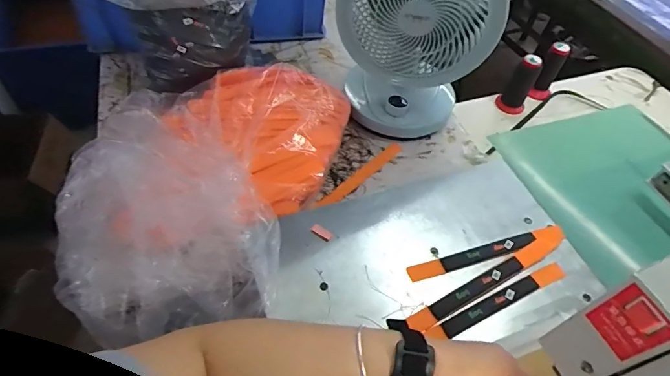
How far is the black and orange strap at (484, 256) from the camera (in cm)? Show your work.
Edge pixels: (408, 276), (561, 231)
True size: about 20.1 cm
Size in pixels = sqrt((561 - 408)^2 + (276 - 231)^2) = 159 px
Focal length: about 430 px
Depth = focal length * true size / size in pixels = 430 * 20.1 / 159 = 54.4 cm
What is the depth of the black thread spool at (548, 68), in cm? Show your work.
Edge pixels: (563, 42), (535, 100)
True size: about 13.6 cm
Size in pixels = sqrt((563 - 535)^2 + (100 - 42)^2) = 64 px
Depth = focal length * true size / size in pixels = 430 * 13.6 / 64 = 91.4 cm
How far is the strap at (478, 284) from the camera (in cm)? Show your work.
Edge pixels: (416, 328), (561, 229)
True size: about 21.5 cm
Size in pixels = sqrt((561 - 416)^2 + (328 - 229)^2) = 176 px
Depth = focal length * true size / size in pixels = 430 * 21.5 / 176 = 52.5 cm
